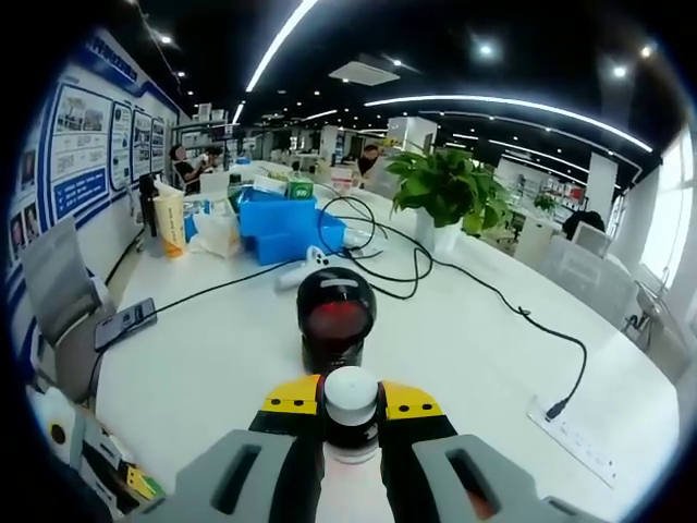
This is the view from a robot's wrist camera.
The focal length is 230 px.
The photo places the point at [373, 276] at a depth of 0.51m.
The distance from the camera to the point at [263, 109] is 4.63m.
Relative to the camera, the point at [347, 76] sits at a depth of 2.97m.
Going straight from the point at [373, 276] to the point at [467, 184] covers 0.32m.
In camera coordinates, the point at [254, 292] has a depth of 0.41m.
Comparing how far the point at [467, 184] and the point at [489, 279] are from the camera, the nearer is the point at [467, 184].
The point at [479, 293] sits 0.50m from the camera.
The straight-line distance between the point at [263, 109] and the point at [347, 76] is 3.01m.
